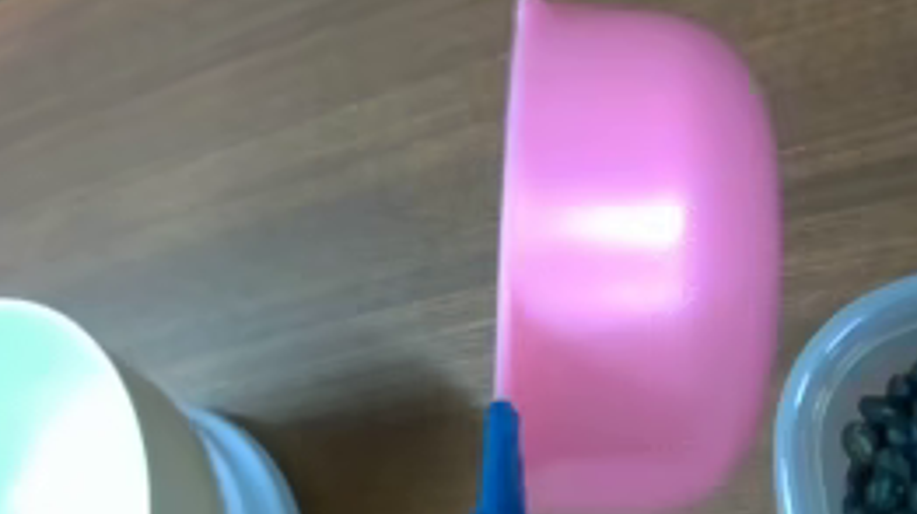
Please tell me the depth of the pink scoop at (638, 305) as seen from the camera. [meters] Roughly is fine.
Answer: about 0.13 meters
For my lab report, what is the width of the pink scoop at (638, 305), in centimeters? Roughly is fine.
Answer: about 3 centimeters
